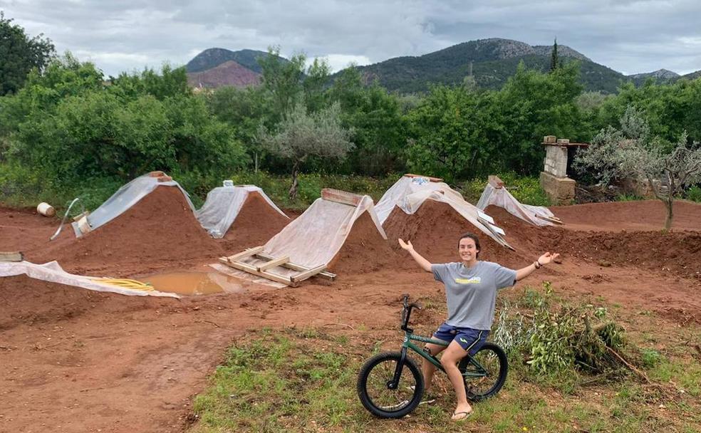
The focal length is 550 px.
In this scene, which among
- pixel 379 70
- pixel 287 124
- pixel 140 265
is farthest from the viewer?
pixel 379 70

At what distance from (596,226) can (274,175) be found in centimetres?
1103

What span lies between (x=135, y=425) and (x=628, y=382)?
423cm

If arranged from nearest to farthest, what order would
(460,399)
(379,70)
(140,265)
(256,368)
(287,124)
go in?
(460,399) < (256,368) < (140,265) < (287,124) < (379,70)

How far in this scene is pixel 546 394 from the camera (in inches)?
188

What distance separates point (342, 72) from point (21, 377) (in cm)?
1772

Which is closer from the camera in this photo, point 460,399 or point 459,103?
point 460,399

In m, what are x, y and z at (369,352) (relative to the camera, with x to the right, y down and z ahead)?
(0.19, 1.39, 5.61)

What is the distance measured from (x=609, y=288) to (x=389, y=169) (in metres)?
13.3

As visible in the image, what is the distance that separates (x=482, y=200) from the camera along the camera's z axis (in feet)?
46.5

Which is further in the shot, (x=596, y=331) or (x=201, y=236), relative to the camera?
(x=201, y=236)

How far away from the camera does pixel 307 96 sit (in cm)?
2069

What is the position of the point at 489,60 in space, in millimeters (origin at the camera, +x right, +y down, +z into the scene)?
(13936, -15576, 54906)

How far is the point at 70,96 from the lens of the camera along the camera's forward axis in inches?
594

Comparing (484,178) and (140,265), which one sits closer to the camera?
(140,265)

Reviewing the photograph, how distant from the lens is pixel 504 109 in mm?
20297

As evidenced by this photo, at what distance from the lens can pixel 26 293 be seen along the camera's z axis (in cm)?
654

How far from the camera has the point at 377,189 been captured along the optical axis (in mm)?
18734

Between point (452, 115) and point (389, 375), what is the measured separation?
16203 mm

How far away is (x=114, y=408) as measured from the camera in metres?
4.36

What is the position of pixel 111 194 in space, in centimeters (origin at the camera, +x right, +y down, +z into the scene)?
(-571, -54, 1312)

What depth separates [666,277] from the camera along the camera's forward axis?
31.7 feet

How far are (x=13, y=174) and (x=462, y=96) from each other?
598 inches
